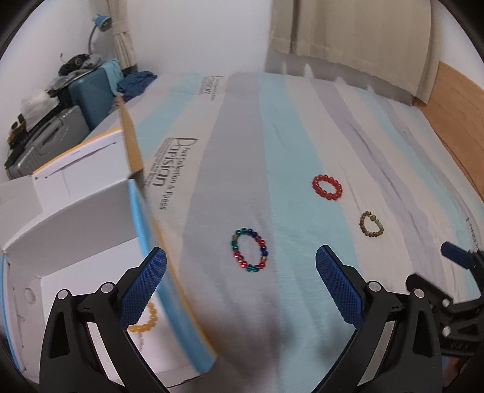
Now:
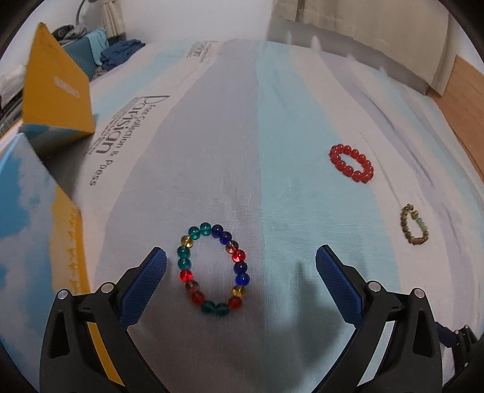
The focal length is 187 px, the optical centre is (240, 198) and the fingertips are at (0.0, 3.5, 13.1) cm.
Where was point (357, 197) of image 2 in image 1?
[329, 210]
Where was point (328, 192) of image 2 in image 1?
[309, 208]
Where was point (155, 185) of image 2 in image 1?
[210, 208]
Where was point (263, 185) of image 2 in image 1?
[272, 206]
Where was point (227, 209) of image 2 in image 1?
[253, 220]
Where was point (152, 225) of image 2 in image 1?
[214, 231]
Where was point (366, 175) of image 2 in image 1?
[336, 194]
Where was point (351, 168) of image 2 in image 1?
[325, 192]
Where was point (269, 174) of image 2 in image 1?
[275, 199]
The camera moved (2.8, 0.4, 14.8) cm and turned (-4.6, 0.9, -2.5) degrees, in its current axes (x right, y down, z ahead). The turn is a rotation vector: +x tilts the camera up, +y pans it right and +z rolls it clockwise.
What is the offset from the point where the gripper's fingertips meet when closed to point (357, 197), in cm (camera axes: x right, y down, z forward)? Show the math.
Same point in image 1: (329, 210)
Lens distortion: too large to triangulate
Depth ≈ 18.6 cm
Right of the camera ≈ 13.5 cm
Down from the camera ≈ -0.1 cm
Offset = (right, down, depth) - fingertips = (13.5, -0.1, 18.6) - (0.0, 3.5, 13.1) = (13.5, -3.6, 5.5) cm
Between the fingers? no
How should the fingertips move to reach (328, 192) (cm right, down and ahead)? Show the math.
Same point in image 1: (309, 208)
Lens distortion: small
Corrected for the turn = (309, 208) rotated by (4.6, -0.9, 2.5) degrees = (305, 196)
Parallax in x = 305 - 328 = -23 px
Pixels from centre = 305 - 240 = 65 px
Depth = (focal length * move right - pixels from centre * move ahead) / parallax = (187 * 2.8 - 65 * 14.8) / (-23) = (523.6 - 962) / (-23) = -438.4 / (-23) = 19.1 cm
Right of the camera ≈ 9.8 cm
Down from the camera ≈ -0.6 cm
Offset = (right, down, depth) - fingertips = (9.8, -0.6, 19.1) - (0.0, 3.5, 13.1) = (9.8, -4.1, 6.0) cm
Between the fingers? no
